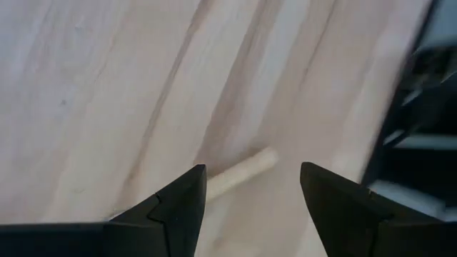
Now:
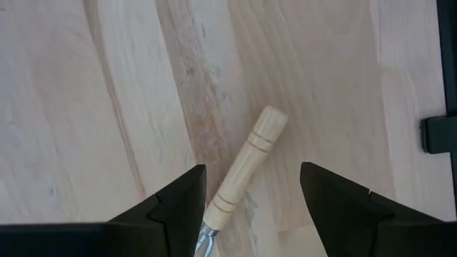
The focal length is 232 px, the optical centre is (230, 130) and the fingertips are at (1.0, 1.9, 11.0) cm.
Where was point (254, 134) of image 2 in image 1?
[252, 161]
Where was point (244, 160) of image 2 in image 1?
[237, 174]
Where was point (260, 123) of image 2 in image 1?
[260, 156]
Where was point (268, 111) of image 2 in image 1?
[270, 151]
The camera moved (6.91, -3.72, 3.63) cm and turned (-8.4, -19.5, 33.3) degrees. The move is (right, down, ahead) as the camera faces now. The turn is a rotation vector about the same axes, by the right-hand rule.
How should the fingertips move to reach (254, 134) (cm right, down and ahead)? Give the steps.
Match in image 1: (252, 161)
Lens distortion: small
With the camera's turn undone = (252, 161) rotated by (8.4, 19.5, -33.3) degrees = (338, 87)
Parallax in x = 338 - 254 = 84 px
Pixels from centre = 338 - 230 = 108 px
Depth = (focal length × move right - pixels from centre × move ahead) / parallax = (232 × 6.91 - 108 × 3.63) / 84 = (1603.12 - 392.04) / 84 = 1211.08 / 84 = 14.4 cm
Right of the camera = (x - centre x) × depth / focal length = (254 - 230) × 14.4 / 232 = 1.5 cm
Down from the camera = (y - centre y) × depth / focal length = (134 - 130) × 14.4 / 232 = 0.2 cm
From the fingertips = (right, down, depth) - fingertips = (1.5, 0.2, 14.4) - (1.0, 1.9, 11.0) = (0.5, -1.7, 3.4) cm
Between the fingers? no
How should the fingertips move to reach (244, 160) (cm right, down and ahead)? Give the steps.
Match in image 1: (237, 174)
Lens distortion: small
With the camera's turn undone = (237, 174) rotated by (8.4, 19.5, -33.3) degrees = (330, 108)
Parallax in x = 330 - 244 = 86 px
Pixels from centre = 330 - 230 = 100 px
Depth = (focal length × move right - pixels from centre × move ahead) / parallax = (232 × 6.91 - 100 × 3.63) / 86 = (1603.12 - 363) / 86 = 1240.12 / 86 = 14.4 cm
Right of the camera = (x - centre x) × depth / focal length = (244 - 230) × 14.4 / 232 = 0.9 cm
Down from the camera = (y - centre y) × depth / focal length = (160 - 130) × 14.4 / 232 = 1.9 cm
From the fingertips = (right, down, depth) - fingertips = (0.9, 1.9, 14.4) - (1.0, 1.9, 11.0) = (-0.1, 0.0, 3.4) cm
Between the fingers? no
